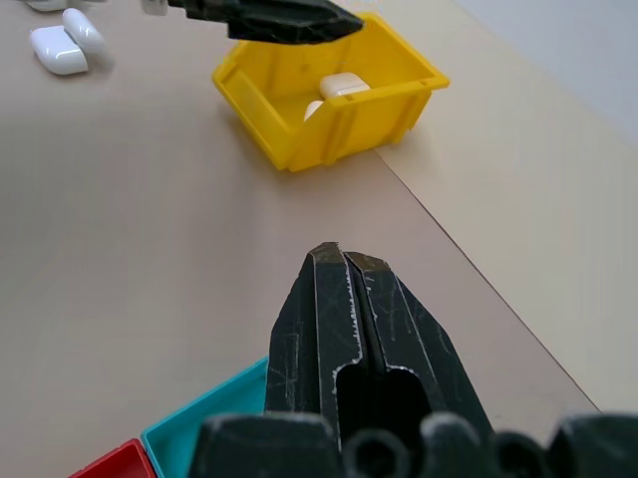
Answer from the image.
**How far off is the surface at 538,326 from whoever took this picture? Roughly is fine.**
12 inches

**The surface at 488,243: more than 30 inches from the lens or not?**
no

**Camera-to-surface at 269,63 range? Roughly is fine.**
14 inches

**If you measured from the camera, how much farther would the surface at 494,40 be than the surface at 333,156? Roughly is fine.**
11 inches

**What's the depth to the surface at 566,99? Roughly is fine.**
22 inches

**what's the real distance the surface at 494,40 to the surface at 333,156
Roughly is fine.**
19 inches

